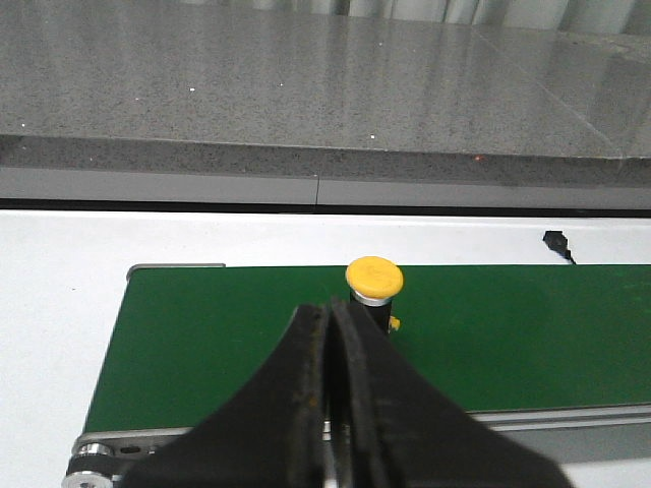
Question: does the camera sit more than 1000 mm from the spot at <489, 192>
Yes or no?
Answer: no

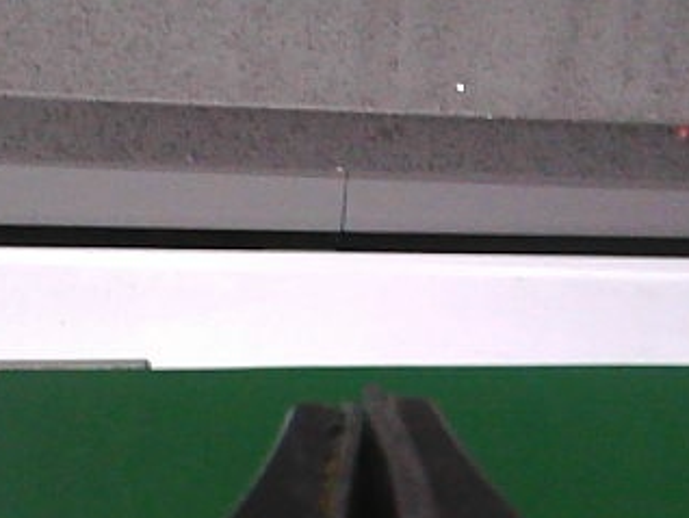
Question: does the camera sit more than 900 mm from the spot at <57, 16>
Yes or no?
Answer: no

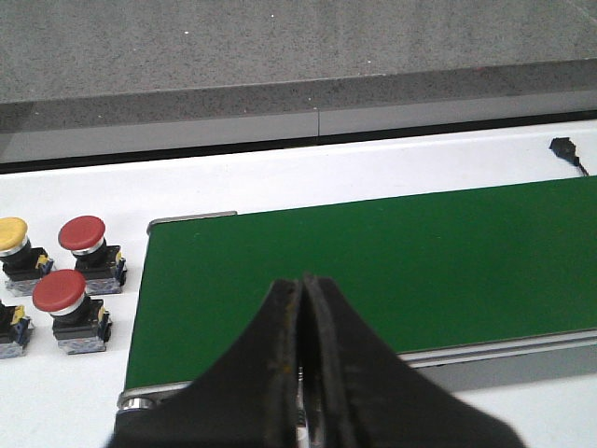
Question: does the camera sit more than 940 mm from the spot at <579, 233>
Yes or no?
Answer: no

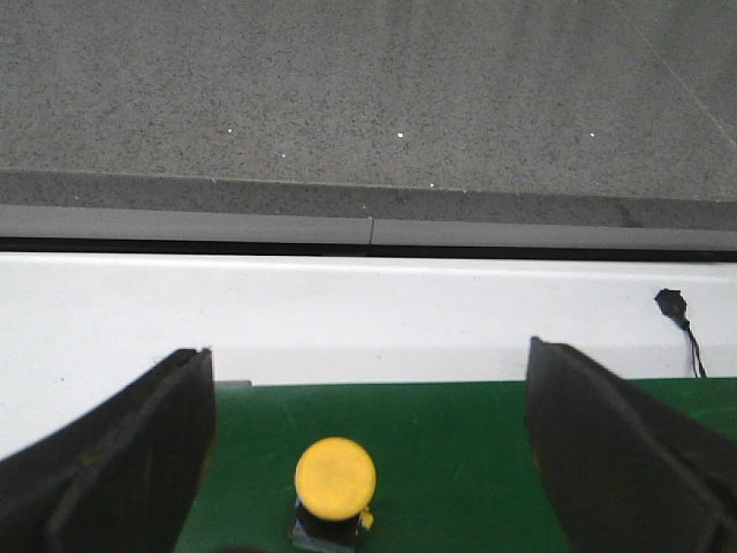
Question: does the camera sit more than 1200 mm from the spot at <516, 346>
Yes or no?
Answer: no

